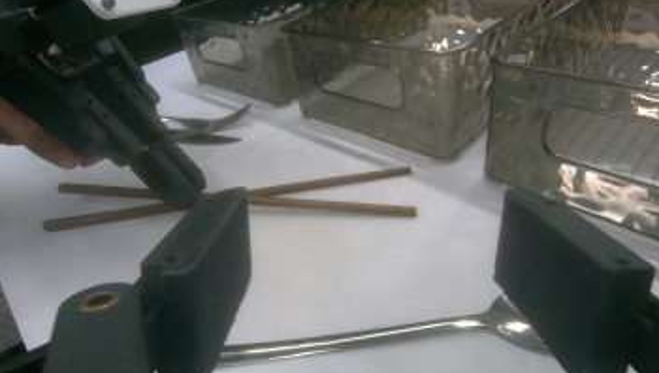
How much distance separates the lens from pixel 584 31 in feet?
0.982

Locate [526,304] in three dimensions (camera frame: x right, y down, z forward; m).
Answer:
(0.044, 0.026, 0.090)

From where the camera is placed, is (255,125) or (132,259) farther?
(255,125)

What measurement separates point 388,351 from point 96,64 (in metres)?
0.222

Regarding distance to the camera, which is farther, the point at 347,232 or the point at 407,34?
the point at 407,34

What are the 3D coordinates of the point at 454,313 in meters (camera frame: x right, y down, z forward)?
(0.057, 0.058, 0.185)

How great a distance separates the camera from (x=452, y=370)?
164 millimetres

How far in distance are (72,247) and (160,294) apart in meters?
0.243

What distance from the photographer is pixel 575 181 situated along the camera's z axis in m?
0.209

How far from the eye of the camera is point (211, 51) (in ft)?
1.340

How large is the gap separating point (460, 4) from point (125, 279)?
44.2 cm

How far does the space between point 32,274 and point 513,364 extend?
0.877 feet

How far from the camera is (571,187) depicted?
21.3 centimetres

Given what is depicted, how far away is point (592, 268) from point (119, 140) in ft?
0.774

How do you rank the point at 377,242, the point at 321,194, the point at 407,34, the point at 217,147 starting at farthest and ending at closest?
1. the point at 407,34
2. the point at 217,147
3. the point at 321,194
4. the point at 377,242

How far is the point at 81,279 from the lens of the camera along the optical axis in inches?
9.36

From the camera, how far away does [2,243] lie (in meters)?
0.277

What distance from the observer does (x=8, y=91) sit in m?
0.209

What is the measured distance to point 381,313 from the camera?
0.191 m

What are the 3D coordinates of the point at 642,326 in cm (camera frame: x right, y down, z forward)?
(5.3, 2.4, 6.7)

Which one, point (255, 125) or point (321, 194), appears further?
point (255, 125)

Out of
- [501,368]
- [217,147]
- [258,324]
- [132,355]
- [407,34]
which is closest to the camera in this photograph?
[132,355]
